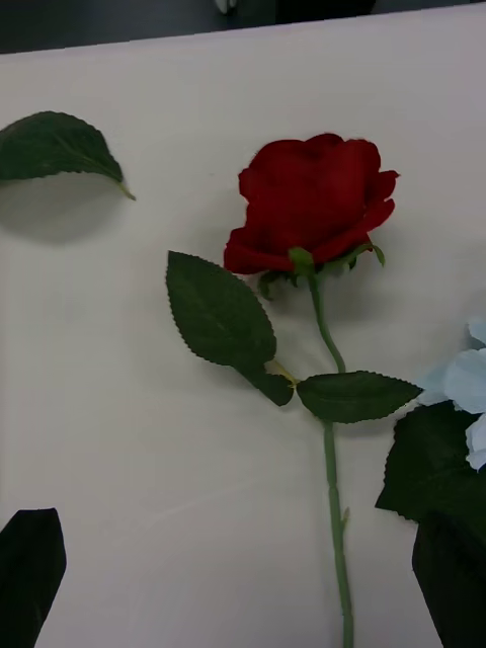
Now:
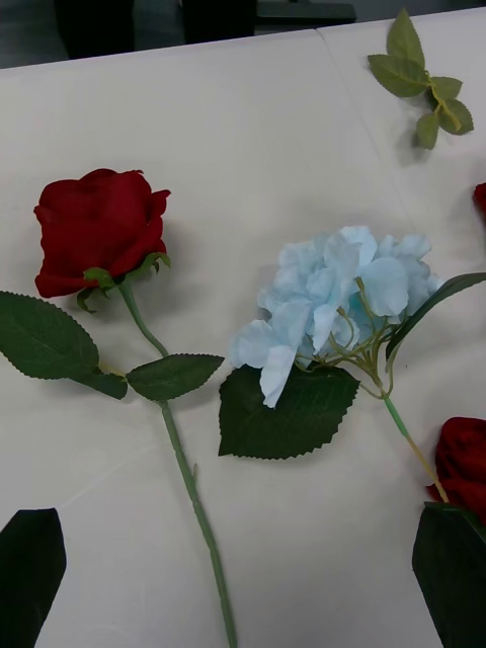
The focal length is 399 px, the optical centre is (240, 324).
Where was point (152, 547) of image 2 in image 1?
[275, 587]
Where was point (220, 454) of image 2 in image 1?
[378, 505]
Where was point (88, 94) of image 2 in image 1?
[313, 63]
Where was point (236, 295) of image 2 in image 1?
[440, 316]
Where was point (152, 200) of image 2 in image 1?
[375, 181]
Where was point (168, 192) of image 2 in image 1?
[396, 174]
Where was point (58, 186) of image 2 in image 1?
[278, 147]
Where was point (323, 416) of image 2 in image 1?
out of view
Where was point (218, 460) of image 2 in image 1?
[374, 512]
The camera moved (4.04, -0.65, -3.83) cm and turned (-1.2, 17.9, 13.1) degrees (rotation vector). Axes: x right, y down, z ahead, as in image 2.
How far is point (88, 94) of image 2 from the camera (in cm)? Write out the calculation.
Match in image 1: (313, 63)
Lens distortion: small
Corrected for the turn = (313, 63) rotated by (1.2, -17.9, -13.1) degrees = (124, 51)
Disparity in y = 51 − 94 = -43 px
Pixels from centre = 51 − 324 = -273 px
Depth = (focal length × move down − pixels from centre × move ahead) ÷ disparity = (399 × (-0.65) − (-273) × (-3.83)) ÷ (-43) = (-259.35 − 1045.59) ÷ (-43) = -1304.94 ÷ (-43) = 30.3 cm
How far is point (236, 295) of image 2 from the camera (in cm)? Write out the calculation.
Match in image 1: (440, 316)
Lens distortion: small
Corrected for the turn = (440, 316) rotated by (1.2, -17.9, -13.1) degrees = (295, 281)
Disparity in x = 295 − 236 = 59 px
Pixels from centre = 295 − 240 = 55 px
Depth = (focal length × move right − pixels from centre × move ahead) ÷ disparity = (399 × 4.04 − 55 × (-3.83)) ÷ 59 = (1611.96 − (-210.65)) ÷ 59 = 1822.61 ÷ 59 = 30.9 cm
